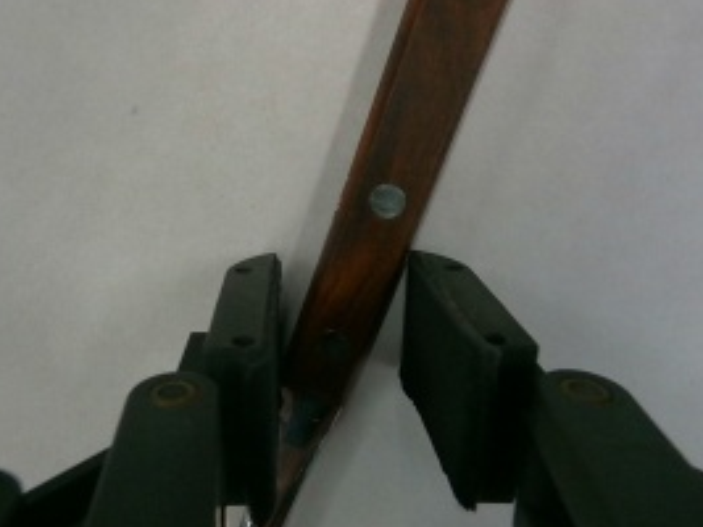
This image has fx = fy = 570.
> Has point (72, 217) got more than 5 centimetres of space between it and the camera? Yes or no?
Yes
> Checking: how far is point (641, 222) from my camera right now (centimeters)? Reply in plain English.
The estimated depth of point (641, 222) from the camera is 11.3 centimetres.
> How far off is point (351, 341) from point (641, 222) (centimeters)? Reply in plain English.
Going straight from point (641, 222) to point (351, 341) covers 6.2 centimetres.
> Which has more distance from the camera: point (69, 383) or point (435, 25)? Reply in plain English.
Of the pair point (435, 25) and point (69, 383), the one farther out is point (69, 383).
